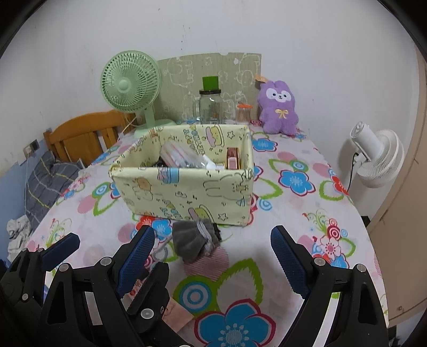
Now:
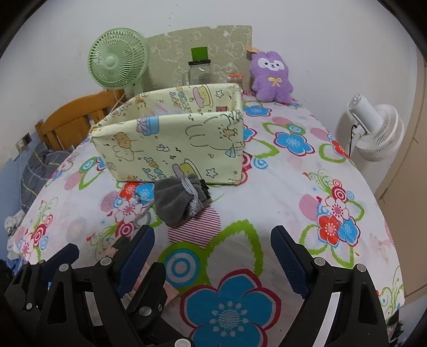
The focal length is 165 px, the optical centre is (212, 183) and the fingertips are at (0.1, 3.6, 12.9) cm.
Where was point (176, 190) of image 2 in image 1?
[193, 233]
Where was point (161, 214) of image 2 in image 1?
[180, 254]
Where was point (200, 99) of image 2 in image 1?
[212, 139]
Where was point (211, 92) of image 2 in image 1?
[223, 132]
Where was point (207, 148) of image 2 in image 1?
[220, 198]
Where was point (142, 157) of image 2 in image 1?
[160, 199]
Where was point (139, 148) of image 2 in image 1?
[158, 192]
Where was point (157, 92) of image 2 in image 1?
[171, 127]
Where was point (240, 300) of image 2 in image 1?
[243, 322]
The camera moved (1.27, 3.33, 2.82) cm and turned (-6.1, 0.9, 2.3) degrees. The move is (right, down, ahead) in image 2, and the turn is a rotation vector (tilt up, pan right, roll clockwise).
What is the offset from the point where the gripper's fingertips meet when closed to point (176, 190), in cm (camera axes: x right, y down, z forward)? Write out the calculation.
In image 1: (193, 233)
Lens distortion: too large to triangulate
Depth ≈ 16.5 cm
Right of the camera = (x - centre x) * depth / focal length = (176 - 212) * 16.5 / 165 = -3.6 cm
Down from the camera = (y - centre y) * depth / focal length = (190 - 183) * 16.5 / 165 = 0.7 cm
Offset = (right, down, depth) - fingertips = (-3.6, 0.7, 16.5) - (0.1, 3.6, 12.9) = (-3.7, -2.9, 3.6) cm
Would closing now pinch that exact spot? no
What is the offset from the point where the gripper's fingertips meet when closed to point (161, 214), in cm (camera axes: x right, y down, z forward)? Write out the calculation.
In image 1: (180, 254)
Lens distortion: too large to triangulate
Depth ≈ 15.6 cm
Right of the camera ≈ -5.0 cm
Down from the camera ≈ 3.1 cm
Offset = (right, down, depth) - fingertips = (-5.0, 3.1, 15.6) - (0.1, 3.6, 12.9) = (-5.1, -0.5, 2.7) cm
Would closing now pinch that exact spot? no
